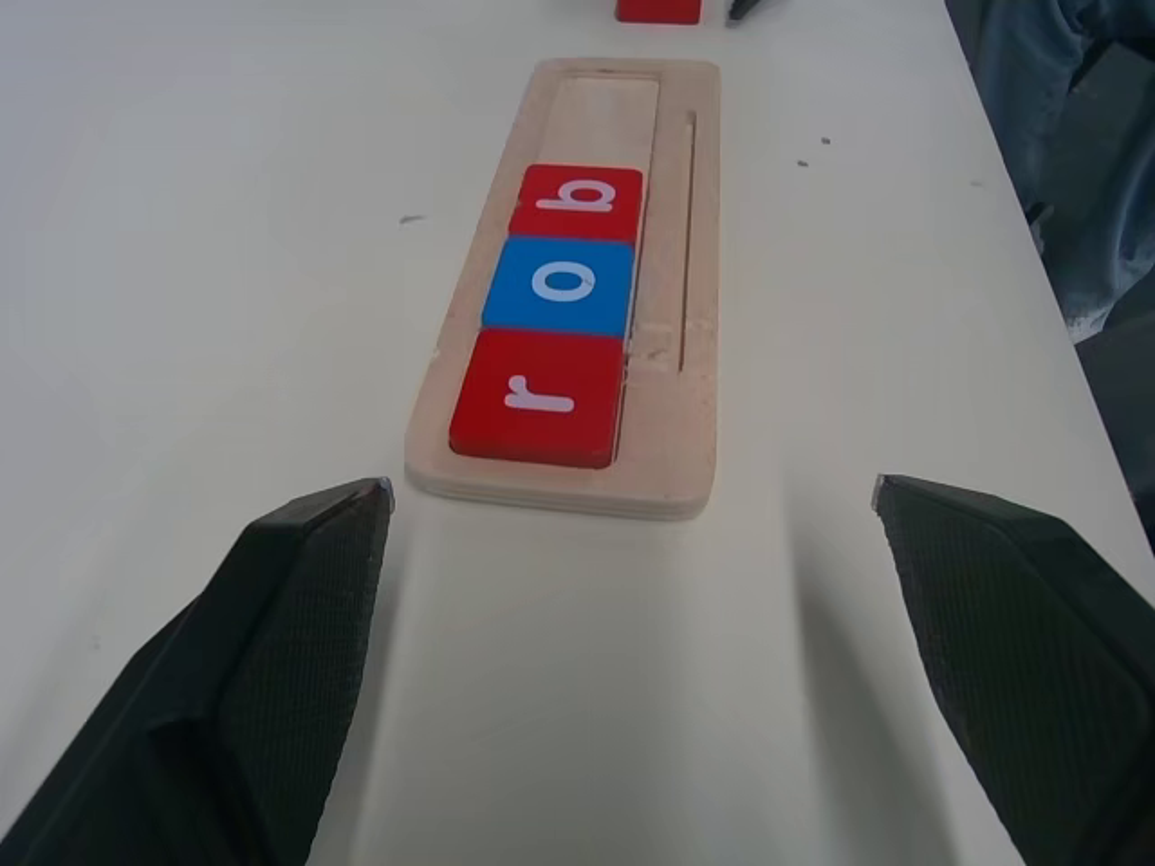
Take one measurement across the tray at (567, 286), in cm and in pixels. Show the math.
True size ≈ 5.7 cm
Edges: (458, 284), (717, 290)
Apparent size = √((717 - 458)² + (290 - 284)²) = 259 px
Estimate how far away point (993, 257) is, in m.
0.17
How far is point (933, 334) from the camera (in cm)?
15.6
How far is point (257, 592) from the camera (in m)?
0.07
